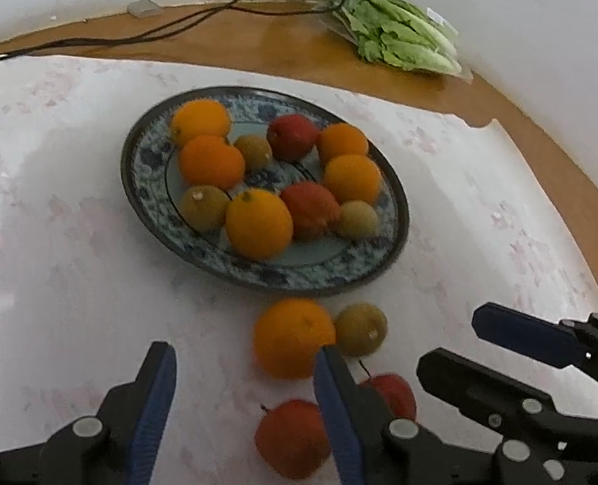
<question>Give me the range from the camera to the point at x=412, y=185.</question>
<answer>Estimated at 0.295 m.</answer>
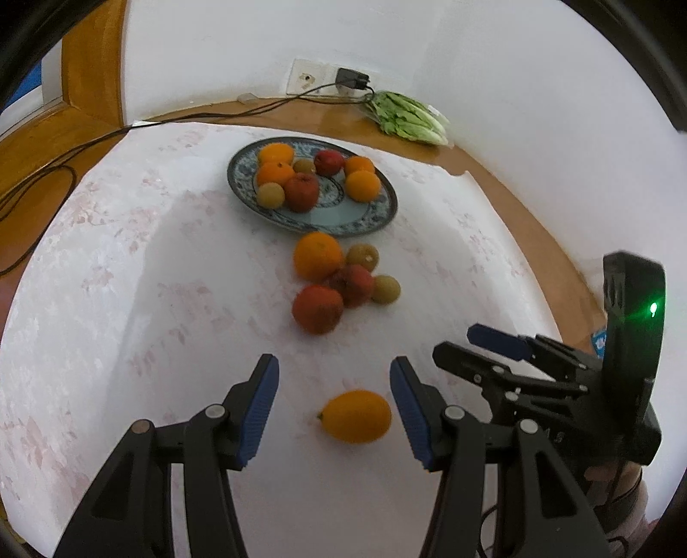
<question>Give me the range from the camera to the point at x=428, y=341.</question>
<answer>Estimated at 0.200 m.</answer>
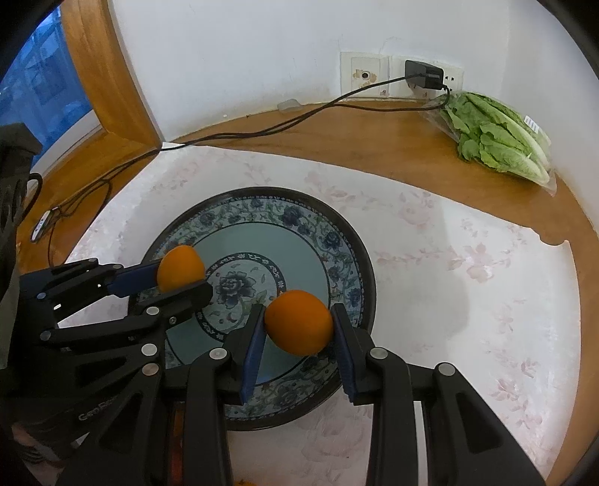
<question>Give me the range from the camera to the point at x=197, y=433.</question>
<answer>Estimated at 0.040 m.</answer>
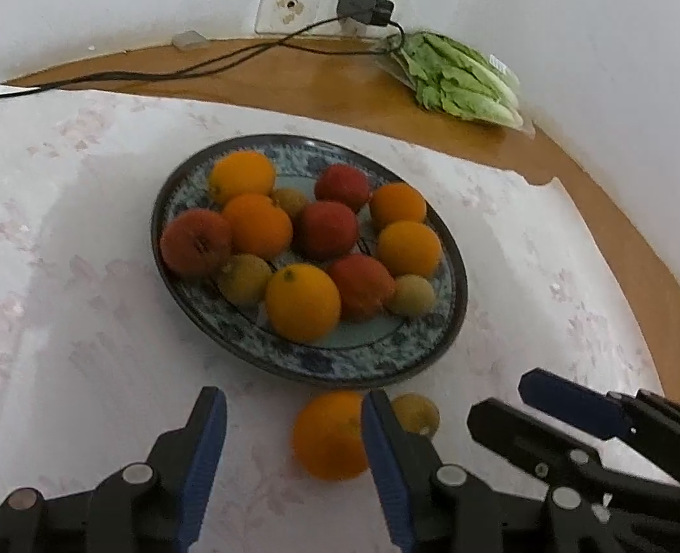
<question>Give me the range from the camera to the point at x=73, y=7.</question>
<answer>Estimated at 0.248 m.</answer>
